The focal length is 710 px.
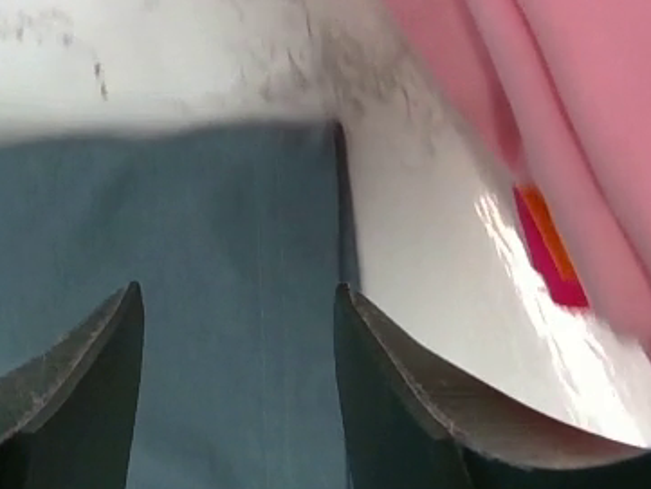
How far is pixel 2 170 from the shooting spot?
192mm

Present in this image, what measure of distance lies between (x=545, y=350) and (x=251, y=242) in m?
0.08

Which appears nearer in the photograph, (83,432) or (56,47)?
(83,432)

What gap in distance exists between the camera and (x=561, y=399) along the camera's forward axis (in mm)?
187

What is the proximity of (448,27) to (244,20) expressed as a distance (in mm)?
67

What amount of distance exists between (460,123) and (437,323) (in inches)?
2.02

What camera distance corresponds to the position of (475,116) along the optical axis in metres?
0.14

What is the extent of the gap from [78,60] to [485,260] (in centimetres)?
12.0

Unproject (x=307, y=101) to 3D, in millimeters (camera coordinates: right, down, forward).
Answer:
(-5, -37, 181)

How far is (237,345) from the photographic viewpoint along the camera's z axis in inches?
7.63

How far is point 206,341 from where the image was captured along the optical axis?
0.638 feet

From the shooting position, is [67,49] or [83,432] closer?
[83,432]

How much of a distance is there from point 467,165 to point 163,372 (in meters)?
0.10

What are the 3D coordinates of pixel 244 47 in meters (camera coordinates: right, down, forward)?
(-0.021, -0.051, 0.180)

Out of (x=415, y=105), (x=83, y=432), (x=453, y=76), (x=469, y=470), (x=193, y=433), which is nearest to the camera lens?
(x=469, y=470)

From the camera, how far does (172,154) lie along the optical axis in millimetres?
186

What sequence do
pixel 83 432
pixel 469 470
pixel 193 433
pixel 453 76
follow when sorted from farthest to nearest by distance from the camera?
pixel 193 433, pixel 453 76, pixel 83 432, pixel 469 470

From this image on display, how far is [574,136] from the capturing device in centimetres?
11.9

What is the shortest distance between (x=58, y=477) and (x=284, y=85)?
122 millimetres

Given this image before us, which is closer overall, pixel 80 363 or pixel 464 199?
pixel 80 363

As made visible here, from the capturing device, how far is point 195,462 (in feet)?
0.66

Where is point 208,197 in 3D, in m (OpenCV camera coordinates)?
(-0.032, -0.013, 0.187)

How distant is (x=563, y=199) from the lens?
0.12 m
